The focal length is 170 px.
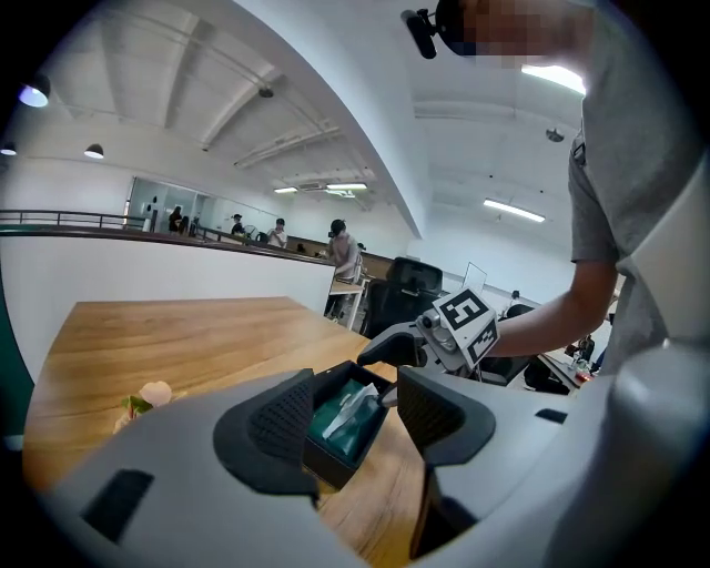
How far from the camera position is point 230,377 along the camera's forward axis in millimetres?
295

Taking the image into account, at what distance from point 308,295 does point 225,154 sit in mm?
6107

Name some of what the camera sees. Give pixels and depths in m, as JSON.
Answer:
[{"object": "box", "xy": [333, 435], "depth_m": 0.179}]

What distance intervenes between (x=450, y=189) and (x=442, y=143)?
1.39m

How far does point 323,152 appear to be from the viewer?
325.3 centimetres

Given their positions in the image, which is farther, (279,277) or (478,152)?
(478,152)

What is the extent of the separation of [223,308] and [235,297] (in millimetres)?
157

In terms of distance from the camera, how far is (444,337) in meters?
0.21

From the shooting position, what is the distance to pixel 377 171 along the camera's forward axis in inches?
66.37

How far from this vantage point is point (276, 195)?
555.5 centimetres

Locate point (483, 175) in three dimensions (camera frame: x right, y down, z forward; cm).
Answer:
(252.6, -214.7, 244.7)

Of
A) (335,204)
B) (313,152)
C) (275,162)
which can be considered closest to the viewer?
(313,152)

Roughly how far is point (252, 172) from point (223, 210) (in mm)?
1687

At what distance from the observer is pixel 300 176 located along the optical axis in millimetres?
4745

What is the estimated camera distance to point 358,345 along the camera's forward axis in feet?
2.15

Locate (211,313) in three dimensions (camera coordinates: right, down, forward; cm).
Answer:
(-53.3, 10.6, 50.8)

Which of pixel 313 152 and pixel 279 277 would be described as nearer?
pixel 279 277

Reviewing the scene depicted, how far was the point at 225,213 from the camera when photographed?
186.90 inches
